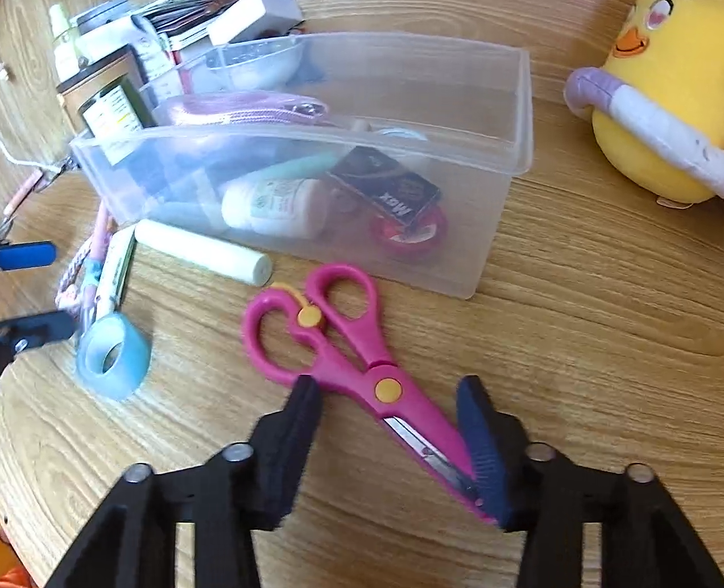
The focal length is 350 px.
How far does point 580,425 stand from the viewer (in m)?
0.108

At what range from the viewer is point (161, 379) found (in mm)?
139

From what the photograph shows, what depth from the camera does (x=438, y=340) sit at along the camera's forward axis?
138 mm

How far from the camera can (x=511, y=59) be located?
17.2 centimetres

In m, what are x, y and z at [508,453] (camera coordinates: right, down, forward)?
(0.035, 0.039, 0.073)

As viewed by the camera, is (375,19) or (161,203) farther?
(375,19)

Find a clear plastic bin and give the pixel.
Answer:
(464, 239)

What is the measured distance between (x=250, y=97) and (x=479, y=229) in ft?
0.646

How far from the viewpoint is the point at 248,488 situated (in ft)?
0.225

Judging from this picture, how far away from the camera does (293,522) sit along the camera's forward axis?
0.101 meters

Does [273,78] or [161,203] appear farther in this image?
[273,78]

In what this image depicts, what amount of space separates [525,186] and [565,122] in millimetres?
128

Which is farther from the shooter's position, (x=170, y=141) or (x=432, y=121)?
(x=432, y=121)

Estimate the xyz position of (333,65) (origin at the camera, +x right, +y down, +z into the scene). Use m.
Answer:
(-0.024, -0.171, 0.224)

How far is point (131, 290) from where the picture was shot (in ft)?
0.571

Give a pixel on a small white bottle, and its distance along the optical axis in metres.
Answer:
(276,206), 0.144 metres

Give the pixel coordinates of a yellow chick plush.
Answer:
(689,92)

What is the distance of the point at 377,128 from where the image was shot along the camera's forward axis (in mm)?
242

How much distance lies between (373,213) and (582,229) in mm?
127

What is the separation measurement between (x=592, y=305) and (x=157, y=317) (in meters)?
0.214
